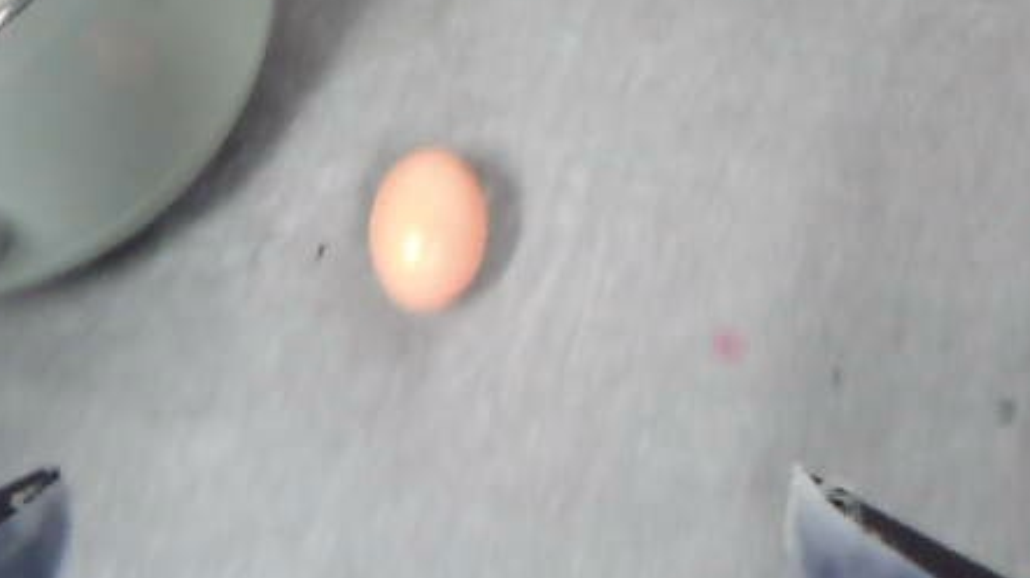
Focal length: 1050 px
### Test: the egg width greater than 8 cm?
No.

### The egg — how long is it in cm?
6.0 cm.

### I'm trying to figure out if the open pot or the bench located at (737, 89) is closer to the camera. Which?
The open pot.

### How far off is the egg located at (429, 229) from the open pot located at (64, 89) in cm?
12.6 cm.

